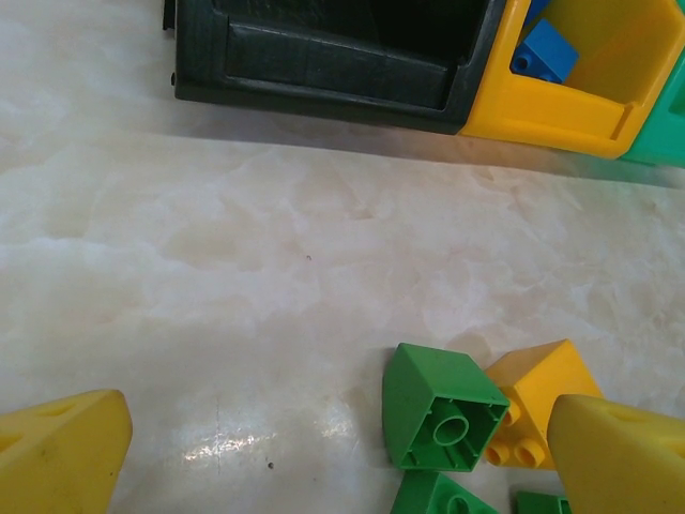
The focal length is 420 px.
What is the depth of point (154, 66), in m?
0.17
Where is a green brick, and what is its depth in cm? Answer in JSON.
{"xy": [444, 407], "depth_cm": 14.1}
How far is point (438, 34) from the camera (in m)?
0.18
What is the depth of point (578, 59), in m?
0.25
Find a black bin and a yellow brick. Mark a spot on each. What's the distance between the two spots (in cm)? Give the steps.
Black bin: pixel (321, 59), depth ≈ 14.9 cm
Yellow brick: pixel (535, 398), depth ≈ 14.5 cm
Difference in the image plane ≈ 14.1 cm
Depth difference = 14.9 - 14.5 = 0.4 cm
Straight-line distance = √(difference in the image plane² + depth difference²) = √(14.1² + 0.4²) = 14.1 cm
